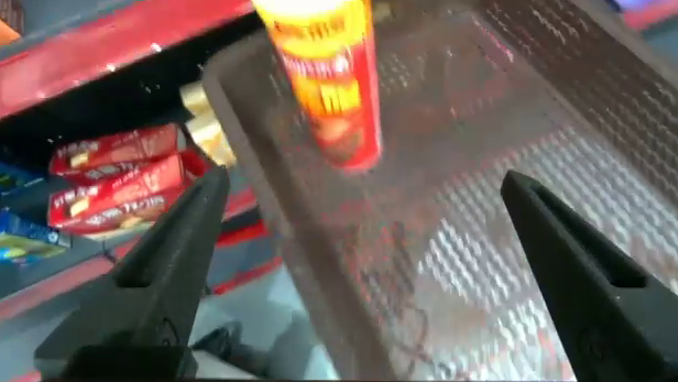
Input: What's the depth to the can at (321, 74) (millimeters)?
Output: 244 millimeters
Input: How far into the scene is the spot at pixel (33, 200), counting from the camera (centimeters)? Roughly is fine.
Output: 68 centimeters
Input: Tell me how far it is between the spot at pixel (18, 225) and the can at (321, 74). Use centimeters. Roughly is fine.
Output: 62 centimeters
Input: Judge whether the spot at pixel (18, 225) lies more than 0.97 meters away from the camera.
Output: no
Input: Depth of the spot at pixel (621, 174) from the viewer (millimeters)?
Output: 369 millimeters
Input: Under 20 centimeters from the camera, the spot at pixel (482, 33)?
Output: no
